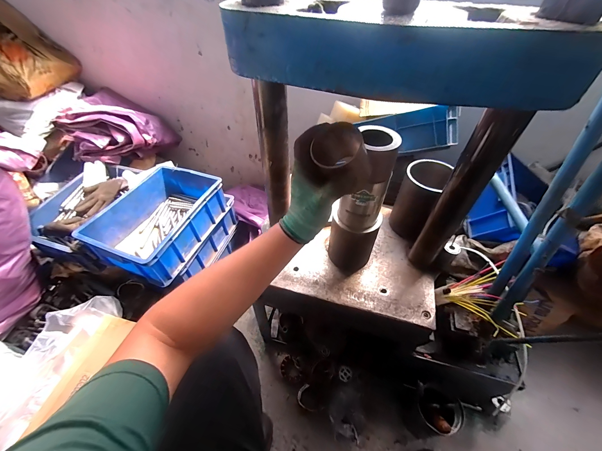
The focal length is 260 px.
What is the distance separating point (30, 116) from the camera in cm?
106.7

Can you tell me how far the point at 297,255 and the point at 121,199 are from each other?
2.181 ft

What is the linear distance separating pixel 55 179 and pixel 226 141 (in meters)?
0.78

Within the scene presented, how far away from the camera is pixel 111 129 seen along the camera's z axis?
996 millimetres

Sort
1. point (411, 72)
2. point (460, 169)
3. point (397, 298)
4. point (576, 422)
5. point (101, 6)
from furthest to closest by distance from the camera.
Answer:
1. point (101, 6)
2. point (576, 422)
3. point (397, 298)
4. point (460, 169)
5. point (411, 72)

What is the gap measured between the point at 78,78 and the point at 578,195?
175.2cm

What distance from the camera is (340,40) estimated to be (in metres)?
0.33

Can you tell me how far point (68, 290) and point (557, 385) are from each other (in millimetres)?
1789

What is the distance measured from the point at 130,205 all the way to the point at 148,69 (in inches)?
26.70

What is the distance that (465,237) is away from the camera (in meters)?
0.80

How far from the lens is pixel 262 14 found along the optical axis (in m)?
0.35

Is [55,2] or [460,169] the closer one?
[460,169]

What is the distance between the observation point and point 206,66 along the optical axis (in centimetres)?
106.3

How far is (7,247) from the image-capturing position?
71.6 cm

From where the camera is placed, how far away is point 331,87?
36.8cm

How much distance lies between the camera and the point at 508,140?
0.41 meters

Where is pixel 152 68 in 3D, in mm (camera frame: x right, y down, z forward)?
(-664, -707, 1151)

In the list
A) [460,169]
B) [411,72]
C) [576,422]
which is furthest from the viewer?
[576,422]

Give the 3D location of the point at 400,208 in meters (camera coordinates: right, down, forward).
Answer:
(0.276, -0.046, 0.713)

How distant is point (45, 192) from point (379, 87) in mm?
1469

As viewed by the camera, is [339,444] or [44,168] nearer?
[339,444]

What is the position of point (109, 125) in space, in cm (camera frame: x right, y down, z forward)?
(-74.2, -39.1, 99.7)

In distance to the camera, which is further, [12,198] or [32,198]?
[32,198]
